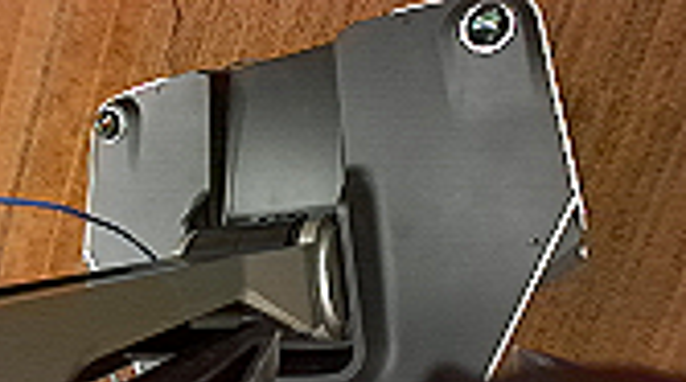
Give me the depth of the spot at pixel (215, 277). Measure in cm.

25.0 cm.

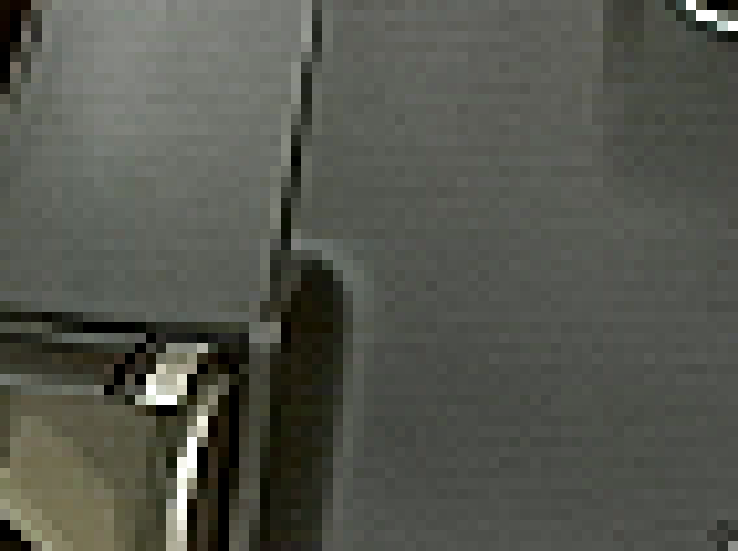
Give me the depth of the spot at pixel (5, 25). Measure in cm.

50.5 cm.

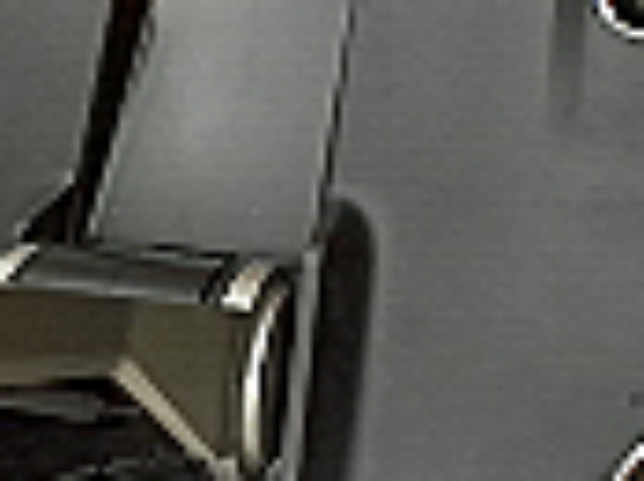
Give me the depth of the spot at pixel (440, 270). Measure in cm.

40.9 cm.

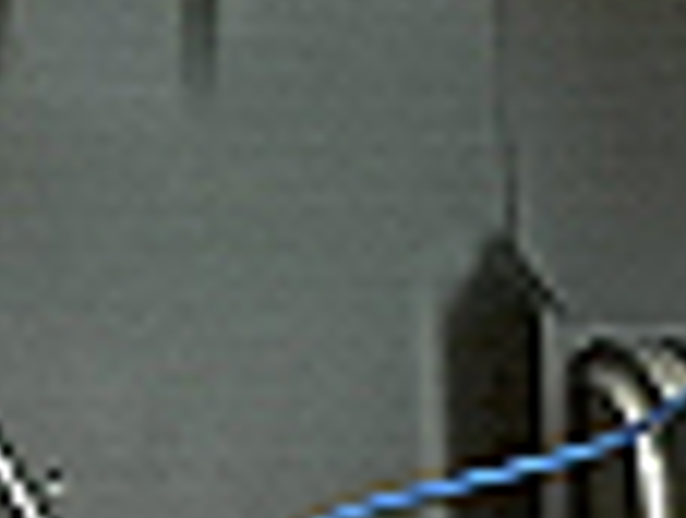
Give me the depth of the spot at pixel (42, 246). Measure in cm.

41.7 cm.

